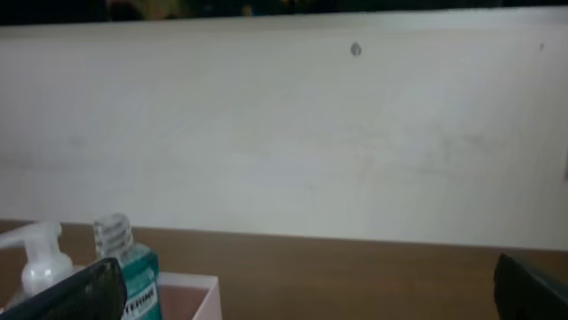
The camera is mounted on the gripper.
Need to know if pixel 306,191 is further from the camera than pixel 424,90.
yes
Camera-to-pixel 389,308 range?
I'd say 492 mm.
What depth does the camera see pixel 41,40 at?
Maybe 691 mm.
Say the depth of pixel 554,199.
Estimated at 583 mm.
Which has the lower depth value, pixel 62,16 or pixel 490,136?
That would be pixel 490,136.
